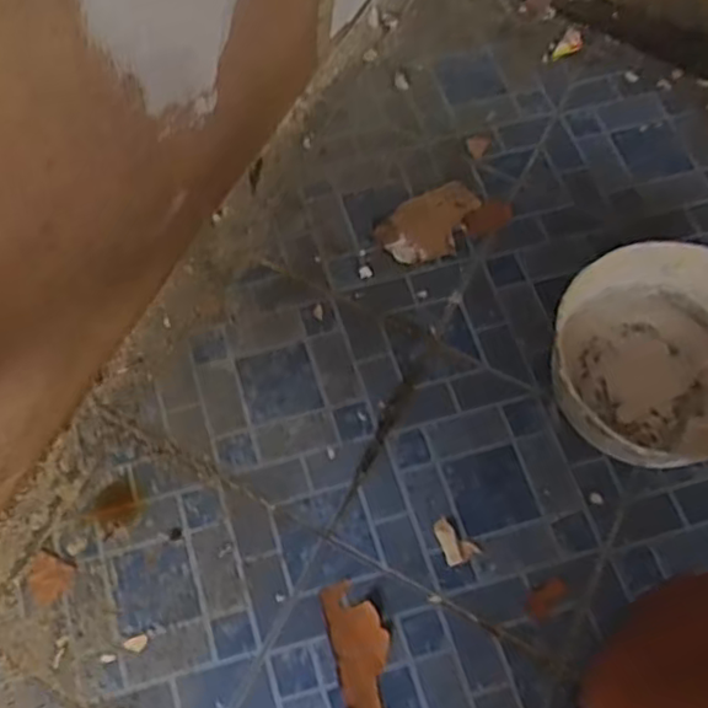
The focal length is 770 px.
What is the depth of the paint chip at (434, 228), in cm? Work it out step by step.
Edge pixels: (393, 258), (471, 190)
True size ≈ 9.8 cm
Size in pixels = √((471 − 393)² + (258 − 190)²) = 103 px
Distance = focal length × true size / size in pixels = 770 × 9.8 / 103 = 73.3 cm
